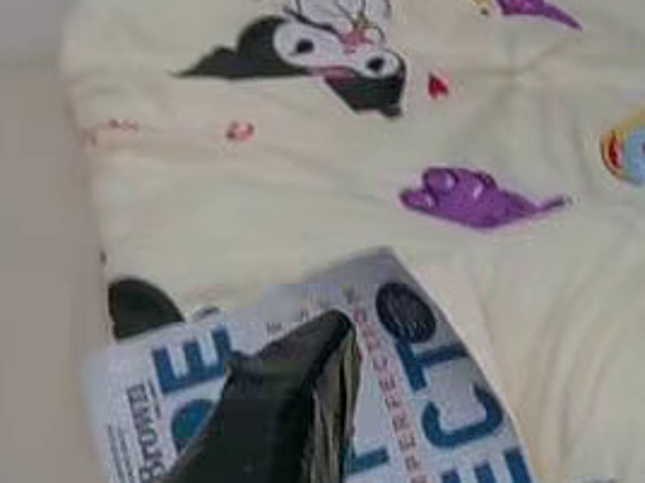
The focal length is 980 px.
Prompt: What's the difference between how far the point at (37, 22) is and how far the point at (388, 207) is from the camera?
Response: 12.3 inches

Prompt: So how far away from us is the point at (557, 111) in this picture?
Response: 31.0 inches

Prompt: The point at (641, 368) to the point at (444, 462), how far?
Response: 4.1 inches

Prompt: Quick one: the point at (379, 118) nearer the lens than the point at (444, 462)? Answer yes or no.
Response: no

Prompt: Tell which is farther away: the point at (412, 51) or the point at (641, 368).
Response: the point at (412, 51)

